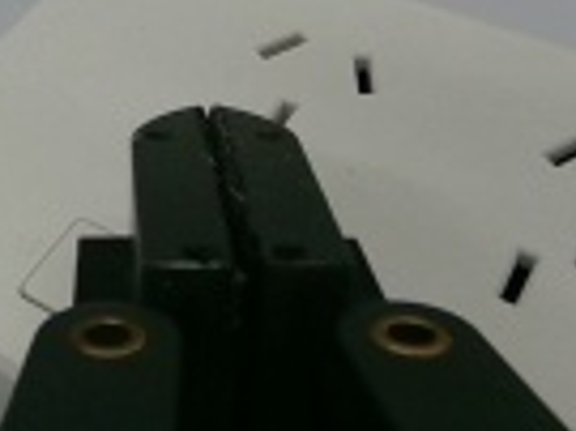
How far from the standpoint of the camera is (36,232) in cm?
12.1

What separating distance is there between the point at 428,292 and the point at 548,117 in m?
0.035

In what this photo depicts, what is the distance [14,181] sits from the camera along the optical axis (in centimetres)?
12.6

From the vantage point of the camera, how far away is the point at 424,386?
68mm

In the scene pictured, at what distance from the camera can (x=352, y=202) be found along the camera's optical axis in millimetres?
125

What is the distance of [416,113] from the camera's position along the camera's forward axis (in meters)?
0.135

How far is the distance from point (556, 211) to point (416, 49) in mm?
33

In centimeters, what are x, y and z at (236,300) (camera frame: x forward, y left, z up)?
(7.7, 0.4, -0.7)

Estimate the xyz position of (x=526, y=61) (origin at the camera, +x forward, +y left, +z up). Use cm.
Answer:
(14.2, -3.4, 2.3)

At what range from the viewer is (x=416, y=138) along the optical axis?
13.2cm

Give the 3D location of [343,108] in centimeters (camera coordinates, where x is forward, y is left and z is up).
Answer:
(13.5, -0.7, 1.5)

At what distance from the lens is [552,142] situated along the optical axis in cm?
13.3

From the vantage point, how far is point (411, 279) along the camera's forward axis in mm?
118

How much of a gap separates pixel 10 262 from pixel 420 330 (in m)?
0.063

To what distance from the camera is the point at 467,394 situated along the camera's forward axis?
0.222ft
